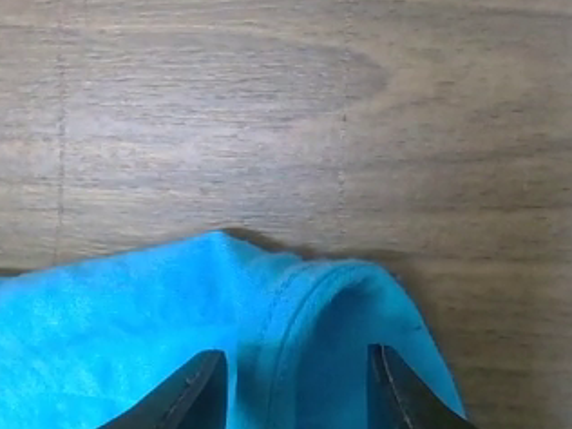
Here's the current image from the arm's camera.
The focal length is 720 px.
How much distance separates the camera from pixel (323, 151) (centimeters)?
approximately 15.5 cm
Which is closer to the camera if you compare pixel (448, 100) and pixel (95, 190)?
pixel (448, 100)
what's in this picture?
a piece of bright blue cloth with a stitched seam lies on a brown wood-grain surface, with two dark gripper fingertips over it.
Looking at this photo, would you say pixel (404, 58) is nearer to the camera than the shirt at (8, 355)? Write 1 for yes and 0 for no.
1
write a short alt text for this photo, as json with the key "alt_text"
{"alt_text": "bright blue fabric on a brown wood-grain surface, with two dark gripper fingers at the bottom edge"}
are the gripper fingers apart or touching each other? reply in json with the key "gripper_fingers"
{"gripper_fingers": "apart"}
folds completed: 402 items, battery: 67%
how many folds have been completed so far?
402 items
How far off is pixel (80, 310) from whoever took this picture (centimeters)?
approximately 16.9 cm
